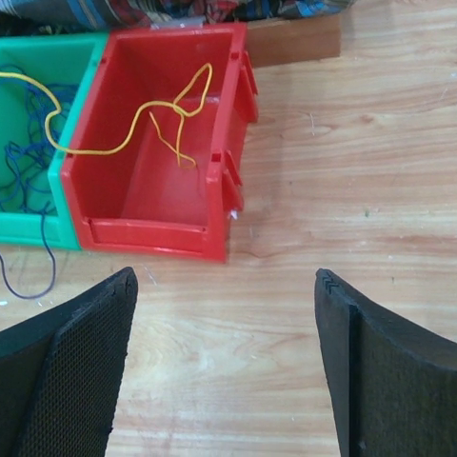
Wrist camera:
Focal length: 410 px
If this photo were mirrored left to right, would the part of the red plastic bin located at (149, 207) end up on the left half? No
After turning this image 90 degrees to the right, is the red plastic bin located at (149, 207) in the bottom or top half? Top
